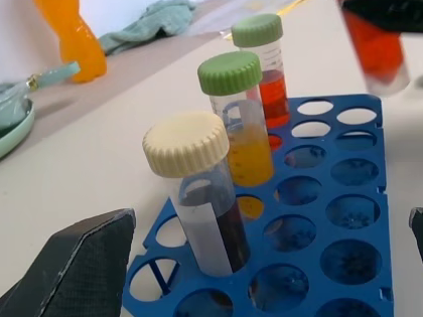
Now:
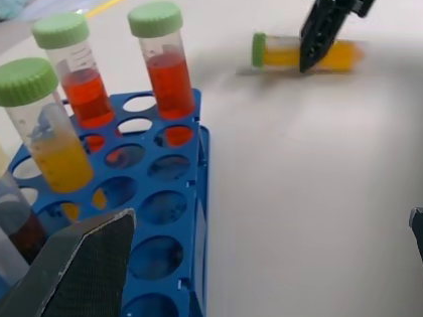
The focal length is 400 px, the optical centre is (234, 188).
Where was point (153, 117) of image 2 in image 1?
[331, 121]
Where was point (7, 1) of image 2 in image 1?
[177, 19]
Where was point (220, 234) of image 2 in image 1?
[400, 250]
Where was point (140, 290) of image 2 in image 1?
[337, 293]
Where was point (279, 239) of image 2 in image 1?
out of view
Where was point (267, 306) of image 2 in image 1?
out of view
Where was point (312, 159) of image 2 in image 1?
out of view
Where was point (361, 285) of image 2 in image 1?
out of view
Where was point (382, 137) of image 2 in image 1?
out of view
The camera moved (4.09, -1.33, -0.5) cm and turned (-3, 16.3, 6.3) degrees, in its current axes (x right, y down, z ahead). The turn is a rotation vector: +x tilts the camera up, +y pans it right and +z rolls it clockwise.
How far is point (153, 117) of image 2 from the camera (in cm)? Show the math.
In image 1: (331, 121)
Lens distortion: small
Without the rotation = (331, 121) rotated by (3, -16.3, -6.3) degrees = (207, 97)
Shift in x = 207 - 153 = 54 px
Pixels from centre = 207 - 234 = -27 px
Depth = (focal length * move right - pixels from centre * move ahead) / shift = (400 * 4.09 - (-27) * (-0.5)) / 54 = (1636 - 13.5) / 54 = 1622.5 / 54 = 30.0 cm
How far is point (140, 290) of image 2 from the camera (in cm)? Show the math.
In image 1: (337, 293)
Lens distortion: small
Without the rotation = (337, 293) rotated by (3, -16.3, -6.3) degrees = (230, 262)
Shift in x = 230 - 140 = 90 px
Pixels from centre = 230 - 234 = -4 px
Depth = (focal length * move right - pixels from centre * move ahead) / shift = (400 * 4.09 - (-4) * (-0.5)) / 90 = (1636 - 2) / 90 = 1634 / 90 = 18.2 cm
